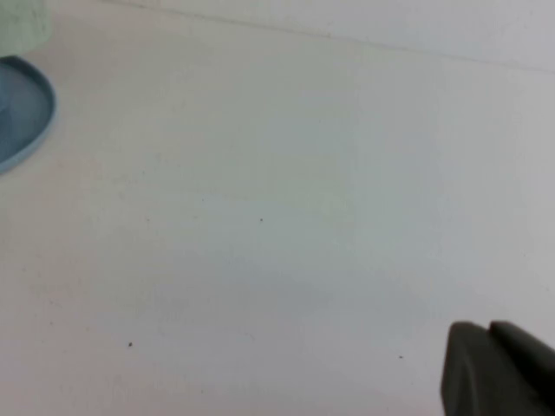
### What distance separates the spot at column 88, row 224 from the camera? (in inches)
Looks like 12.5 inches.

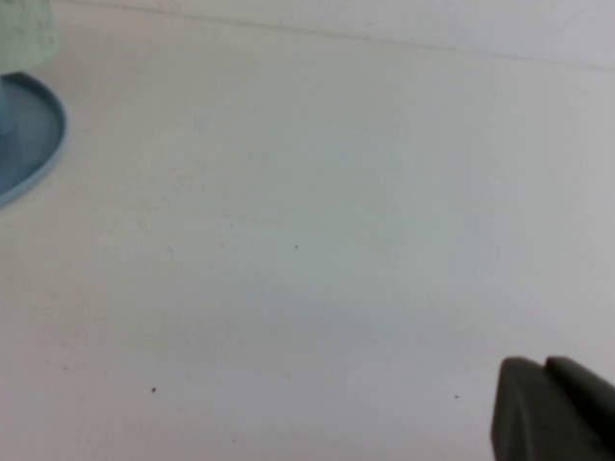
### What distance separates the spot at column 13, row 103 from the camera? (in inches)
Looks like 16.0 inches.

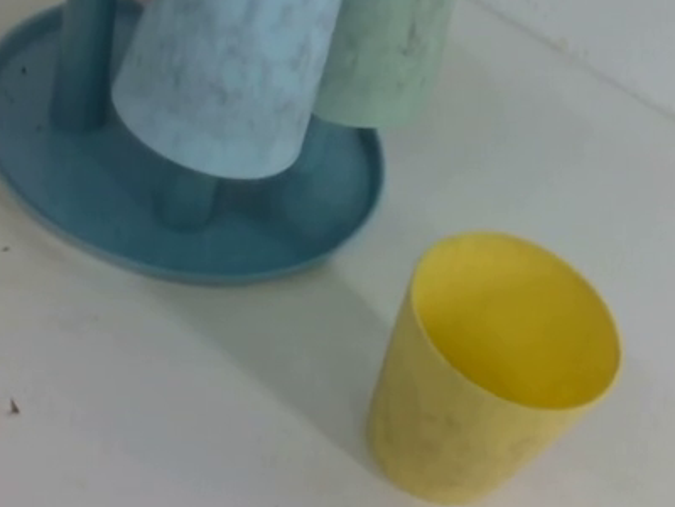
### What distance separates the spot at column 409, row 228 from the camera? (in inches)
Looks like 19.4 inches.

